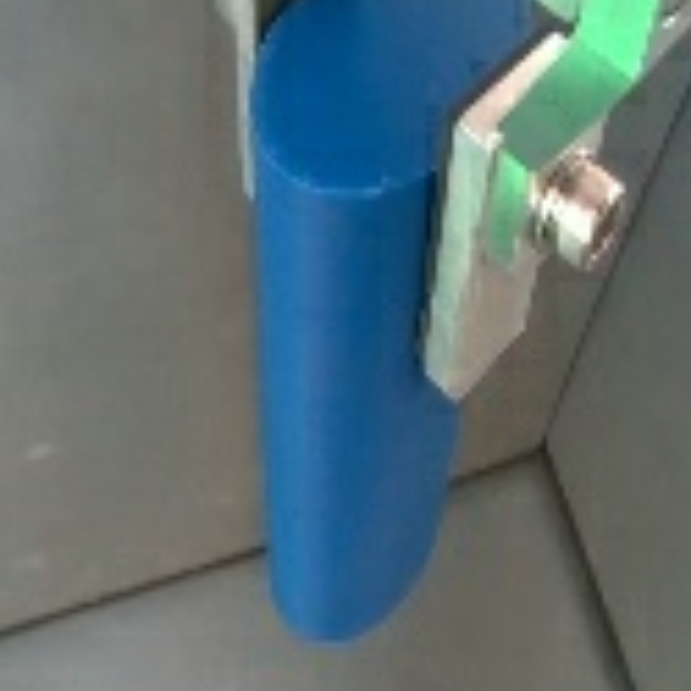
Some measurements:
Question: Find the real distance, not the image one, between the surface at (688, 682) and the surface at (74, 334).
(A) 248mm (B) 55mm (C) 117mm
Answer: (A)

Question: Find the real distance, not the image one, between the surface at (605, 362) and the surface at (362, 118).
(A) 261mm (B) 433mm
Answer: (A)

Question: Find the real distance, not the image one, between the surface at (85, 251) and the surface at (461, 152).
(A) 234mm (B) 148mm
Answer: (A)

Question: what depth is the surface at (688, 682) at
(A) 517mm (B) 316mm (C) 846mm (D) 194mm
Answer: (B)

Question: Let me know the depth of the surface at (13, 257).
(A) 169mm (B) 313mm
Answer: (B)

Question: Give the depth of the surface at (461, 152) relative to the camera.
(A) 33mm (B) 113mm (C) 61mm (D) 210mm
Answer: (B)

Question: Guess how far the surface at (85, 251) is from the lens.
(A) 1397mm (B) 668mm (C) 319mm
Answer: (C)

